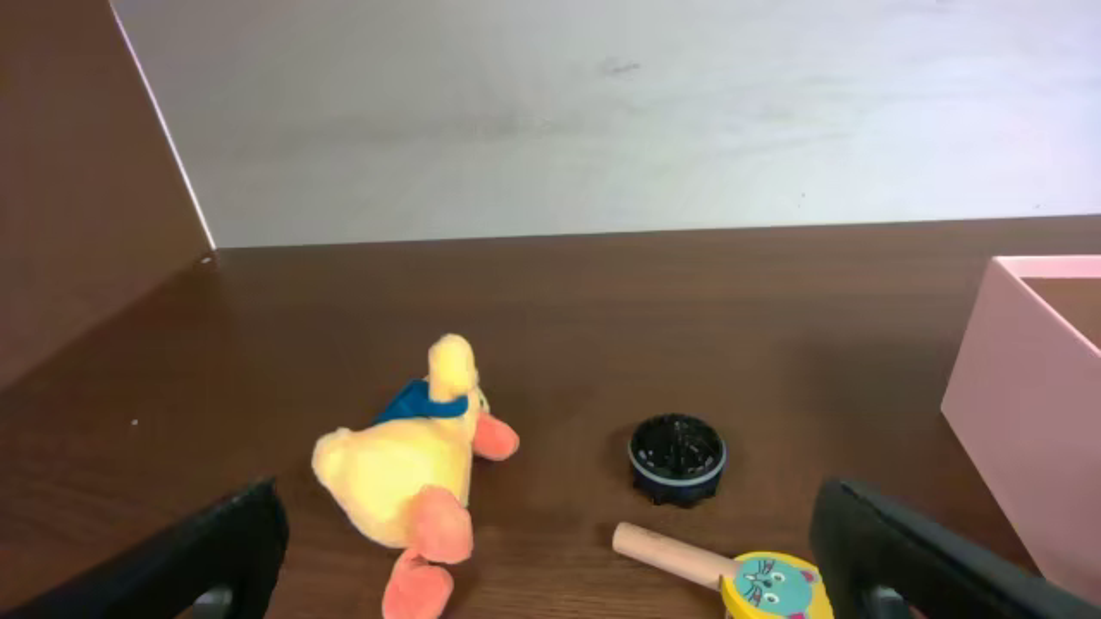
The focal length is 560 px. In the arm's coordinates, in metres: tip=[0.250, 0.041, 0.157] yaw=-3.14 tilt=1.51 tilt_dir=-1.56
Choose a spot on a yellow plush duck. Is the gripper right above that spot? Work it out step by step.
Yellow plush duck: pixel (391, 466)
Spot straight below the gripper: below the image
Offset right in the image ≈ -0.088 m
Offset up in the image ≈ 0.129 m
Image right, in the arm's axes = (cos(yaw), sin(yaw)) = (cos(-3.14), sin(-3.14)) = (-1.000, -0.002)
Image up, in the arm's axes = (-sin(yaw), cos(yaw)) = (0.002, -1.000)
Move = offset right × image right + offset up × image up = -0.088 × (-1.000, -0.002) + 0.129 × (0.002, -1.000) = (0.088, -0.129) m
New position = tip + move = (0.250, 0.041) + (0.088, -0.129) = (0.338, -0.088) m
Distance to move = √(0.088² + (-0.129)²) = 0.156 m
Lined up (within 0.02 m)? 0.156 ≥ 0.02, so no
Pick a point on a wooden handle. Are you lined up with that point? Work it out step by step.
Wooden handle: pixel (640, 544)
Spot straight below the gripper: below the image
Offset right in the image ≈ 0.028 m
Offset up in the image ≈ 0.112 m
Image right, in the arm's axes = (cos(yaw), sin(yaw)) = (cos(-3.14), sin(-3.14)) = (-1.000, -0.002)
Image up, in the arm's axes = (-sin(yaw), cos(yaw)) = (0.002, -1.000)
Move = offset right × image right + offset up × image up = 0.028 × (-1.000, -0.002) + 0.112 × (0.002, -1.000) = (-0.028, -0.112) m
New position = tip + move = (0.250, 0.041) + (-0.028, -0.112) = (0.222, -0.071) m
Distance to move = √((-0.028)² + (-0.112)²) = 0.115 m
Lined up (within 0.02 m)? 0.115 ≥ 0.02, so no
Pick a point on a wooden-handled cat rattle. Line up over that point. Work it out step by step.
Wooden-handled cat rattle: pixel (766, 583)
Spot straight below the gripper: below the image
Offset right in the image ≈ 0.079 m
Offset up in the image ≈ 0.083 m
Image right, in the arm's axes = (cos(yaw), sin(yaw)) = (cos(-3.14), sin(-3.14)) = (-1.000, -0.002)
Image up, in the arm's axes = (-sin(yaw), cos(yaw)) = (0.002, -1.000)
Move = offset right × image right + offset up × image up = 0.079 × (-1.000, -0.002) + 0.083 × (0.002, -1.000) = (-0.079, -0.083) m
New position = tip + move = (0.250, 0.041) + (-0.079, -0.083) = (0.171, -0.042) m
Distance to move = √((-0.079)² + (-0.083)²) = 0.115 m
Lined up already (within 0.02 m)? 0.115 ≥ 0.02, so no
